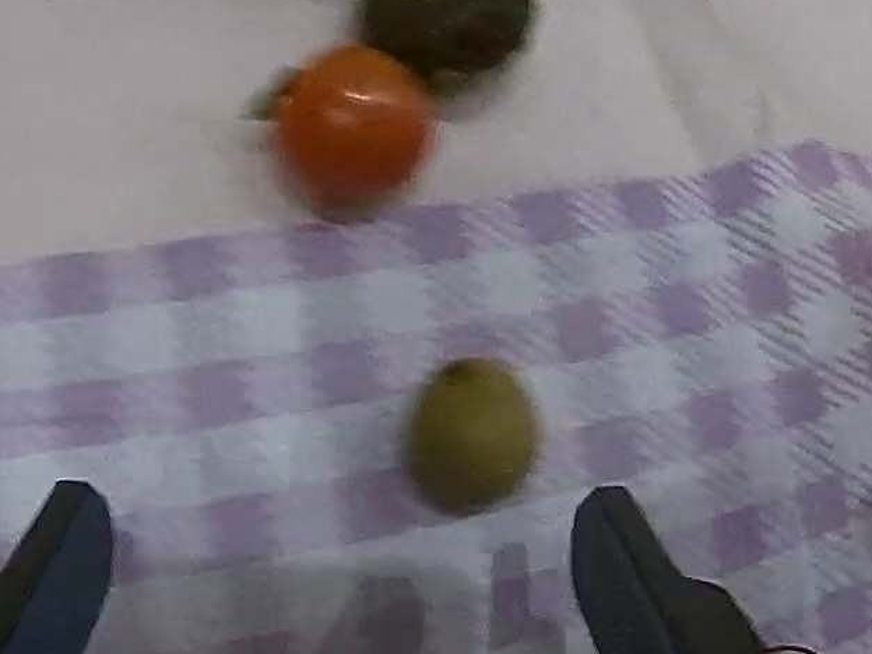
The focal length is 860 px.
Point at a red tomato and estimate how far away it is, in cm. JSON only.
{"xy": [352, 122], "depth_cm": 15.9}
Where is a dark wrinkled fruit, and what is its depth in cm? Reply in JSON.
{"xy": [454, 7], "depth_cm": 17.3}
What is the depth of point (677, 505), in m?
0.163
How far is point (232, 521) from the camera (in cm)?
15.1
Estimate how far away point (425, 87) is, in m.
0.180
